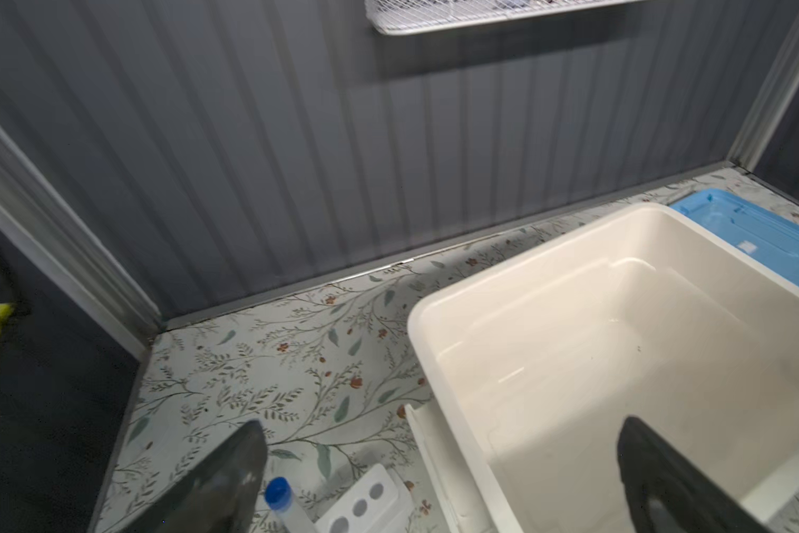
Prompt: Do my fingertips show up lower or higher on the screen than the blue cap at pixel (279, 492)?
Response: higher

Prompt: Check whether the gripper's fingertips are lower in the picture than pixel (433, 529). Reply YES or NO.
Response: NO

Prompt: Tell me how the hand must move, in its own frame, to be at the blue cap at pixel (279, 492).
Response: left by 10.5 centimetres, down by 15.8 centimetres, forward by 7.8 centimetres

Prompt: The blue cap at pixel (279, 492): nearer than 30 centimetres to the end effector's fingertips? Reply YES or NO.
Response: YES

